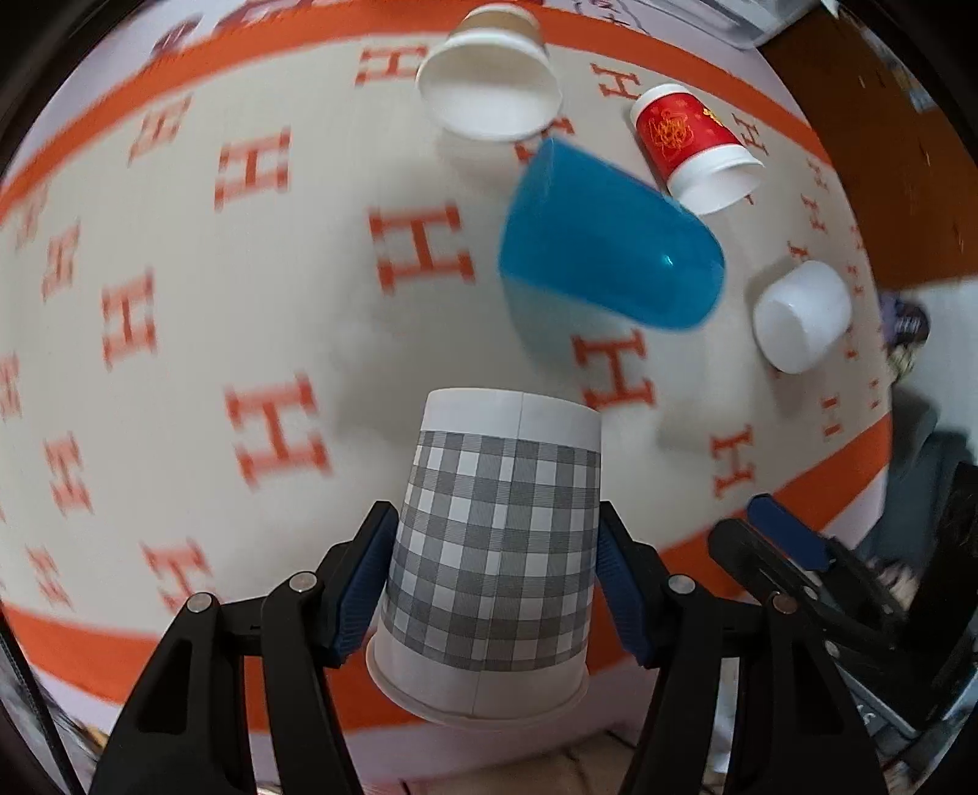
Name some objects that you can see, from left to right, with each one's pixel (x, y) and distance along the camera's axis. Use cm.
- blue plastic cup: [578, 225], 12.1 cm
- red paper cup: [702, 164], 15.0 cm

